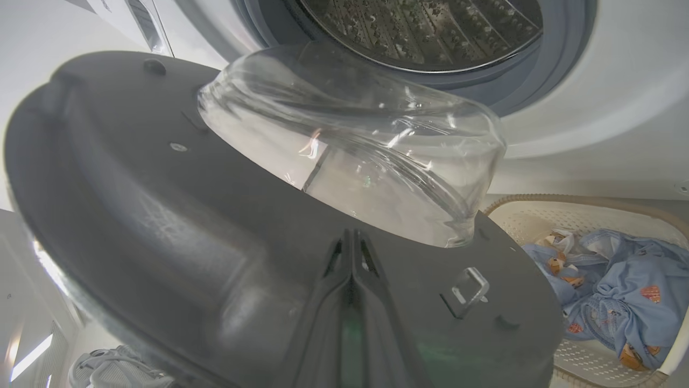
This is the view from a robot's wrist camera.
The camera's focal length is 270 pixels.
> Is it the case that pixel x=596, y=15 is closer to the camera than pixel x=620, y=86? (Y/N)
Y
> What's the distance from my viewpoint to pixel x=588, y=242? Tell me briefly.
40.1 cm.
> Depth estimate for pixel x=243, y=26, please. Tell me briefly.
Somewhere near 24.6 cm.
